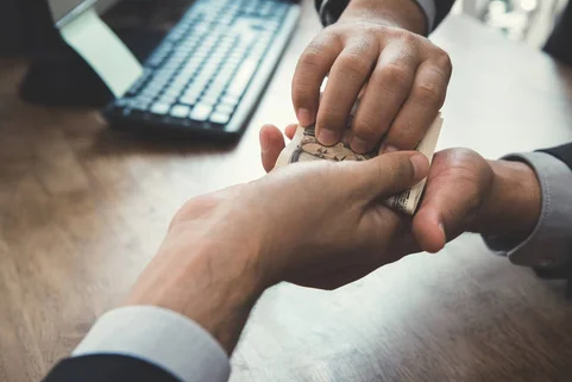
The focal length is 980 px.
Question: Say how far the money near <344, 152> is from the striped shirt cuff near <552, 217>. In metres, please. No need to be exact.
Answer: 0.18

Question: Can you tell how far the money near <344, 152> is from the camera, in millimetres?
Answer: 775

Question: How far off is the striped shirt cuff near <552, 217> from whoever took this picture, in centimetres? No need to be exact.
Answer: 79

